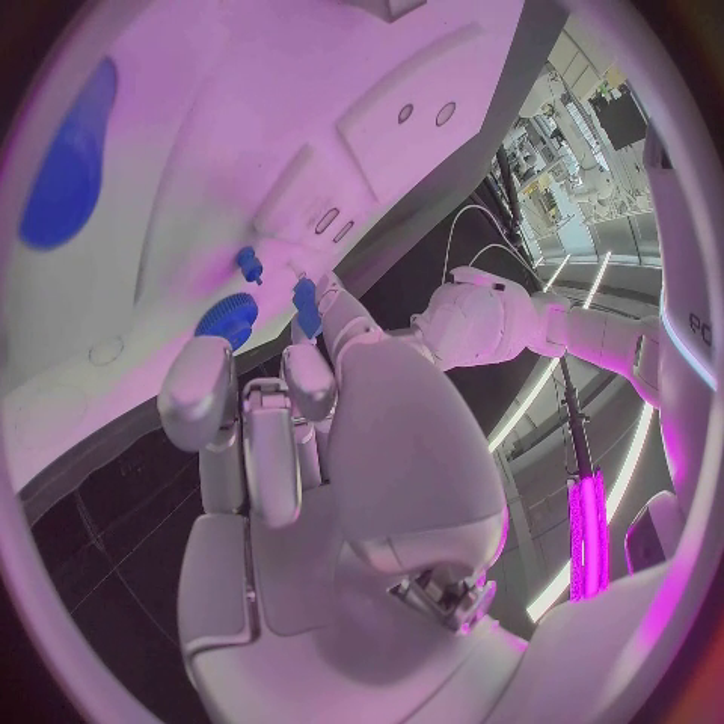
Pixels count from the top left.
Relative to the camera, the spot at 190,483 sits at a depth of 48.7 cm.
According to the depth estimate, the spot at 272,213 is 10.0 cm from the camera.
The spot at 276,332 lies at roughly 31.5 cm from the camera.
